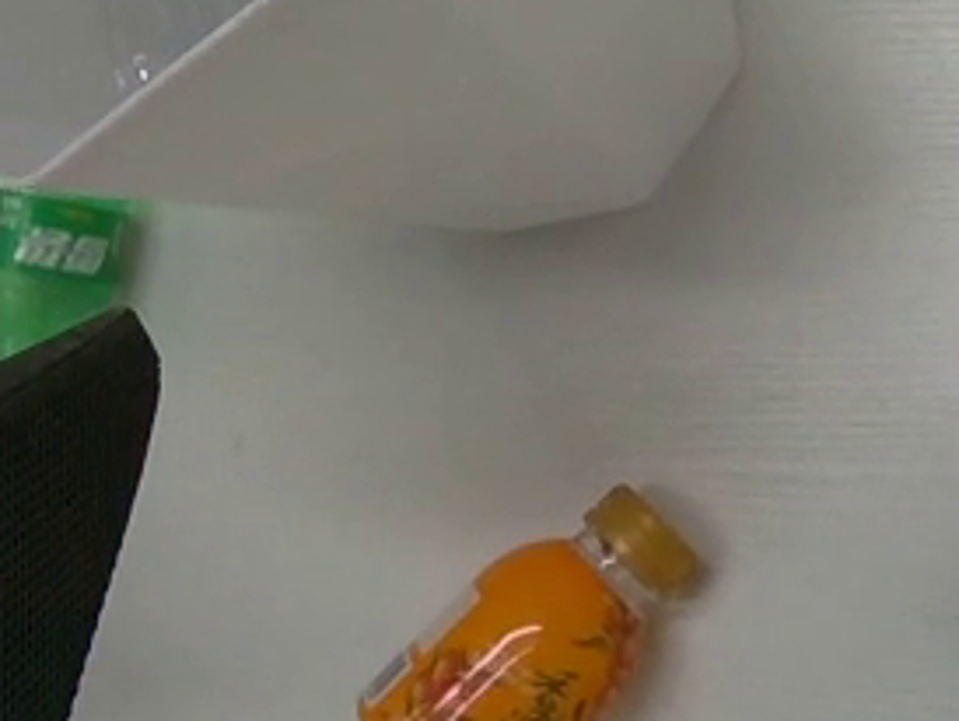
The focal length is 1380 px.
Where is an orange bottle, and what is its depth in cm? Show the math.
Pixel: (491, 698)
Endpoints: (469, 588), (600, 719)
Span in the image = sqrt((600 - 469)^2 + (719 - 588)^2) = 185 px
Physical span ≈ 6.0 cm
Distance = focal length * physical span / span in the image = 1380 * 6.0 / 185 = 44.8 cm
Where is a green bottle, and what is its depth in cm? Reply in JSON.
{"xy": [40, 257], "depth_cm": 54.5}
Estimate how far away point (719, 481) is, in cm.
48.8
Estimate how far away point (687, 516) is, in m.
0.49
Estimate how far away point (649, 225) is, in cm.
51.3
